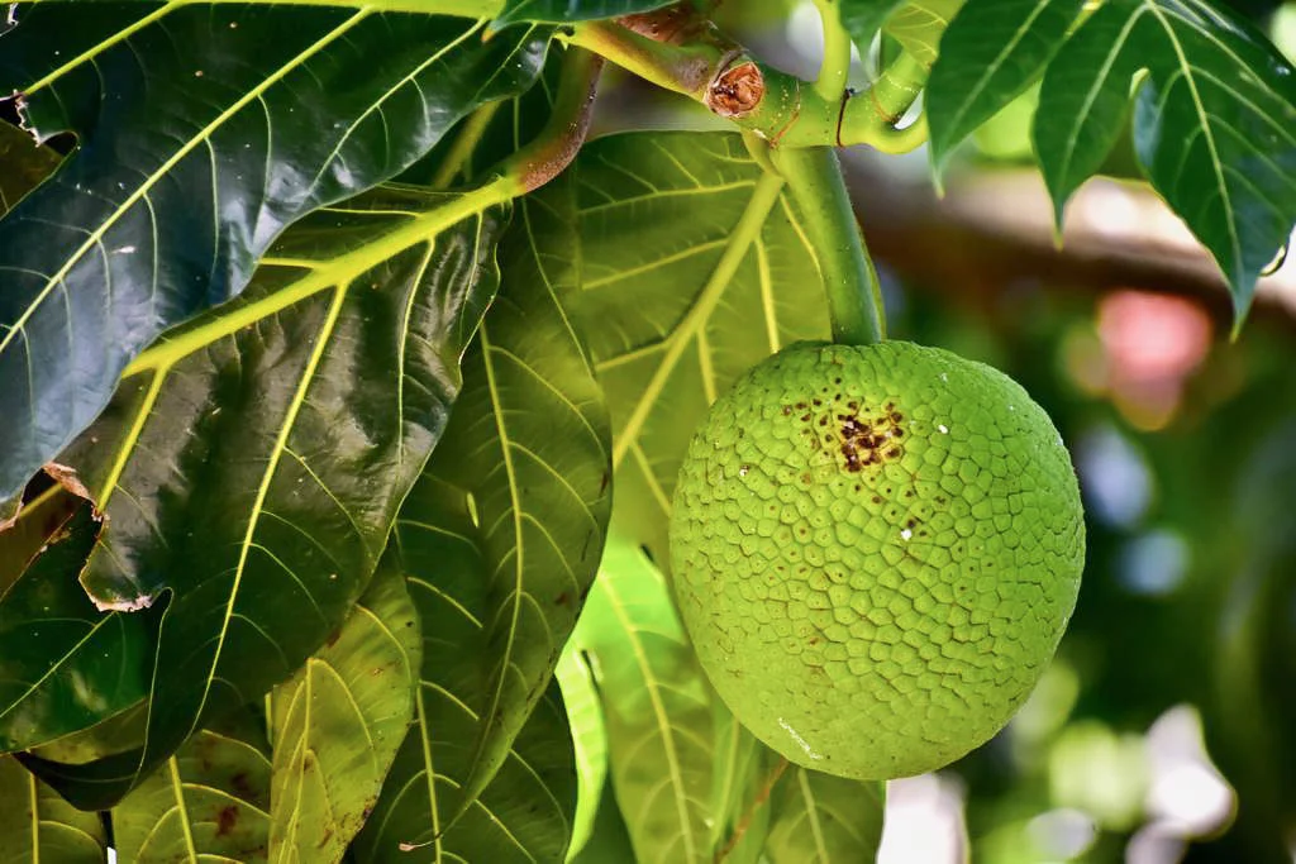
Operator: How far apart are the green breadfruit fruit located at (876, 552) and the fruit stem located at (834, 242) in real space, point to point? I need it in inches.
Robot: 5.3
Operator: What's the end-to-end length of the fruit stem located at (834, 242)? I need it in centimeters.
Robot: 7.6
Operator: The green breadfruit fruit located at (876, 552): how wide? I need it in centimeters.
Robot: 15.1
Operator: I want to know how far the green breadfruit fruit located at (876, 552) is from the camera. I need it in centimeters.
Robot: 90.6
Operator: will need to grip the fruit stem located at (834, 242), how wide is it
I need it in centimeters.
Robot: 1.8
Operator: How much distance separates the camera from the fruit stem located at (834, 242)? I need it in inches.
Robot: 38.6
